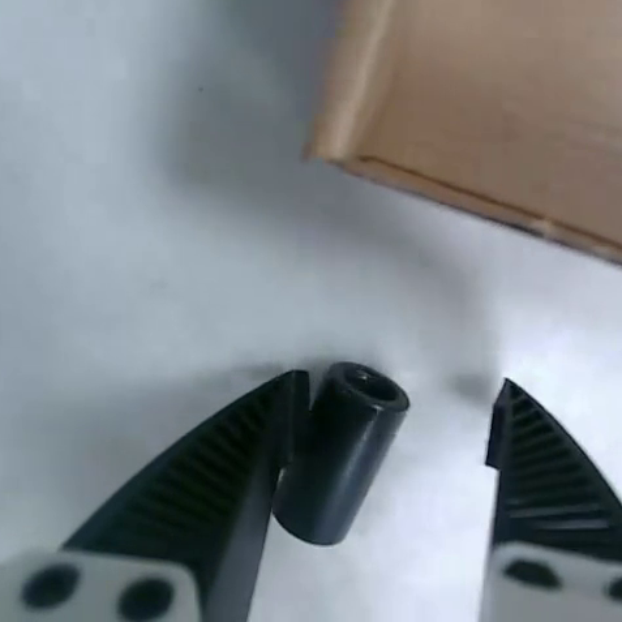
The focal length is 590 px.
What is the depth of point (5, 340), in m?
0.124
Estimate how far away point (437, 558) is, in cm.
13.1
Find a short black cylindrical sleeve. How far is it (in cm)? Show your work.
Pixel: (342, 453)
Opposite edges: (296, 536), (376, 372)
Size in pixels = sqrt((376 - 296)^2 + (536 - 372)^2) = 182 px
True size: about 4.0 cm
Depth = focal length * true size / size in pixels = 590 * 4.0 / 182 = 13.0 cm
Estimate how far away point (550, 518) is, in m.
0.087
